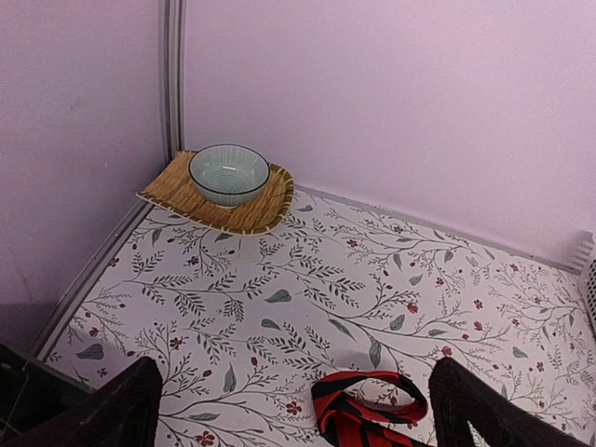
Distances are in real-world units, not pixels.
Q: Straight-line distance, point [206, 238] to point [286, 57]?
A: 28.0 cm
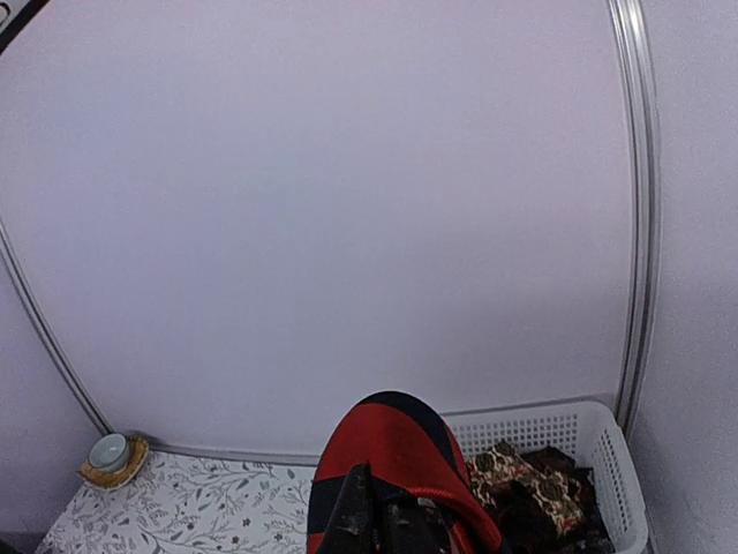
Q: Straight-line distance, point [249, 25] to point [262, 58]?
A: 4.8 cm
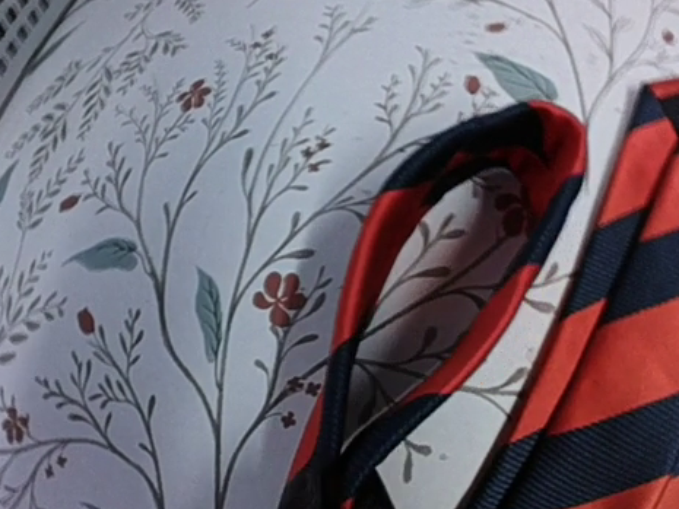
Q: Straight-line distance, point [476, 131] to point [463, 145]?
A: 0.5 cm
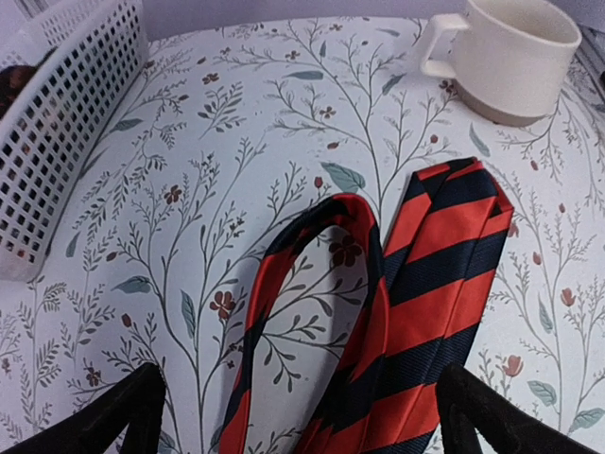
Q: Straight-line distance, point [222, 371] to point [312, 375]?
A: 4.9 cm
